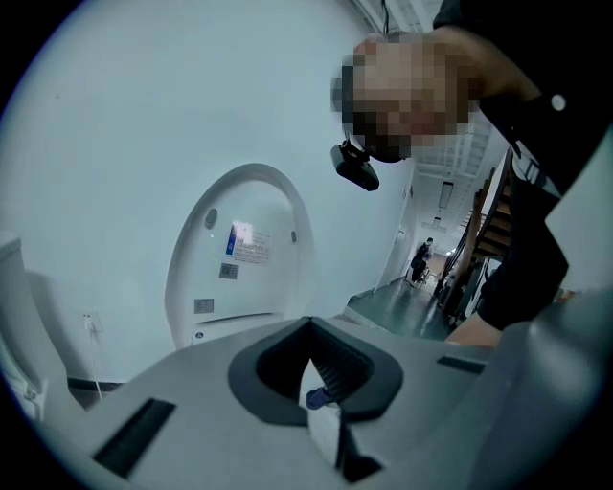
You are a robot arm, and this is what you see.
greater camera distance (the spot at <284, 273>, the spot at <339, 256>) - The spot at <339, 256>
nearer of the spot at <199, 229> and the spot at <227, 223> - The spot at <199, 229>
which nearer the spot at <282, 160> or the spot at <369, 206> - The spot at <282, 160>
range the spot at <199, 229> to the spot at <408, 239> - 369 cm
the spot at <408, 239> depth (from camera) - 293 cm
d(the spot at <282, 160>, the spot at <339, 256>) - 67 cm
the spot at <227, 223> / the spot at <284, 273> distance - 25 cm
